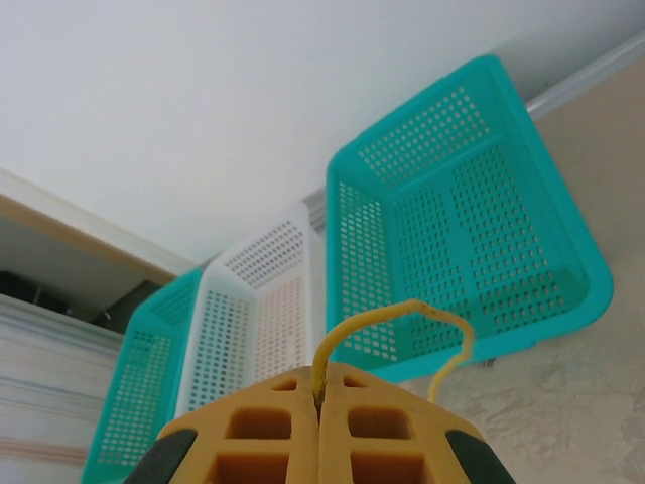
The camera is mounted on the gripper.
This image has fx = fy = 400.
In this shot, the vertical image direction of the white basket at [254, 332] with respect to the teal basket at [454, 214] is down.
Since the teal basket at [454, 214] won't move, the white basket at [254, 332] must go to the right in the image to meet it.
